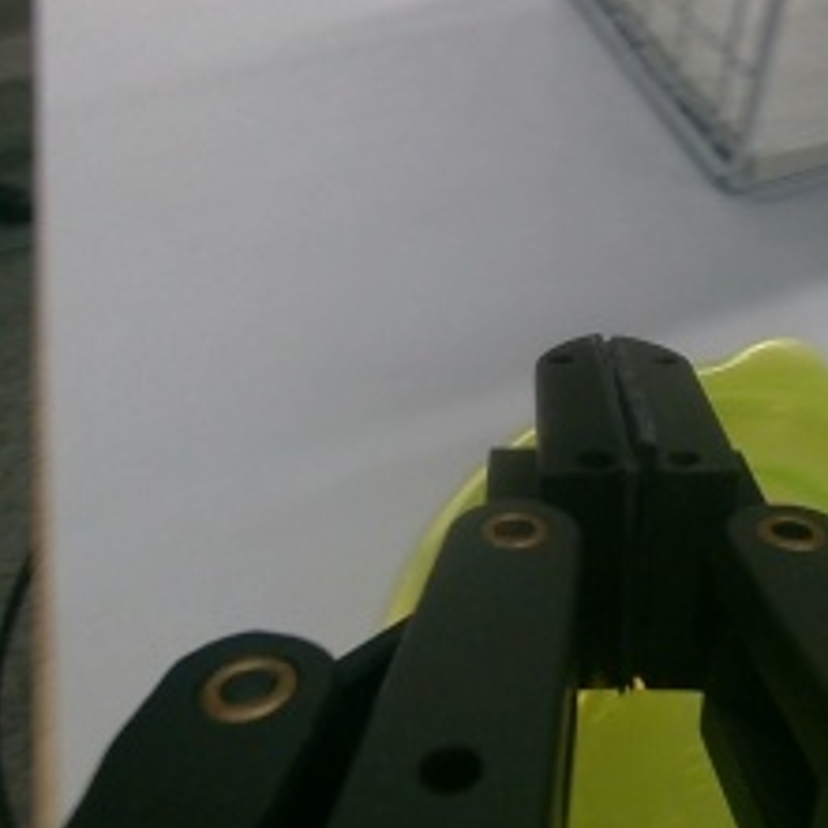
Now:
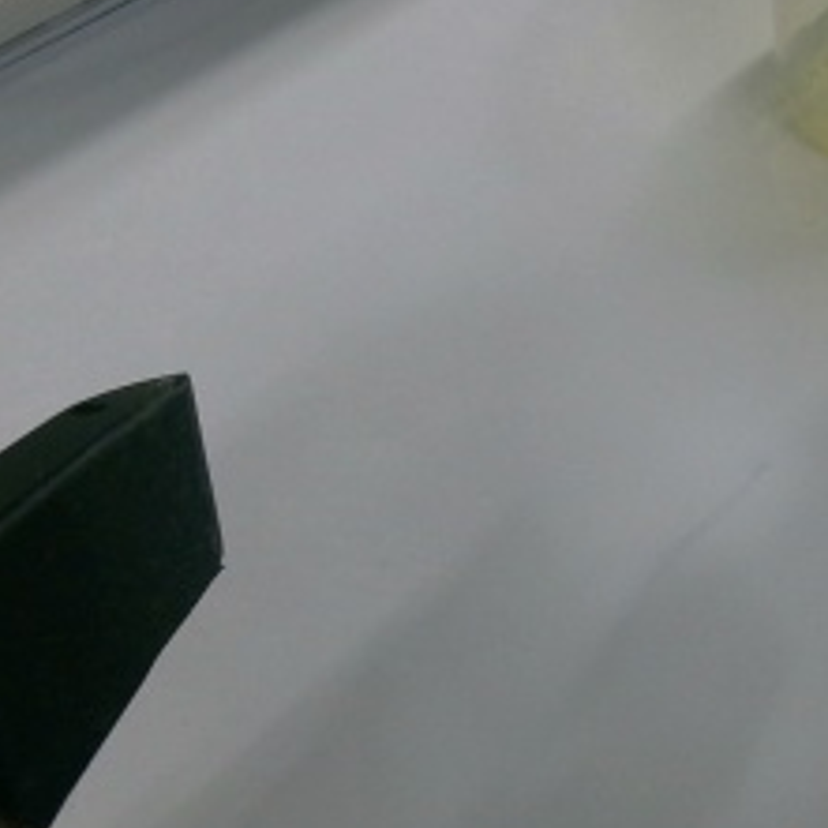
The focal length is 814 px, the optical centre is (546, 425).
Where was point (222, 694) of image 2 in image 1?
out of view
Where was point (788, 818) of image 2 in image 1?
out of view
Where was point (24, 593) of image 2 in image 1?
on the gripper
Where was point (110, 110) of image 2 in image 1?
out of view
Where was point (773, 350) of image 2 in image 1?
out of view
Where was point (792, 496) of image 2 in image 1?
out of view
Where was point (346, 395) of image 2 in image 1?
out of view
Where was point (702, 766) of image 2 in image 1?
out of view
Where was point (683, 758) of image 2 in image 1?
out of view
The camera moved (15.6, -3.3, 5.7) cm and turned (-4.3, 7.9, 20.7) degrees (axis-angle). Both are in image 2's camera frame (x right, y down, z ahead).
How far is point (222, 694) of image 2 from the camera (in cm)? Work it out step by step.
Match in image 1: out of view, so can't triangulate
Depth ~ 12.3 cm
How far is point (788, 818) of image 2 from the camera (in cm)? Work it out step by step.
Match in image 1: out of view, so can't triangulate
Depth ~ 11.1 cm
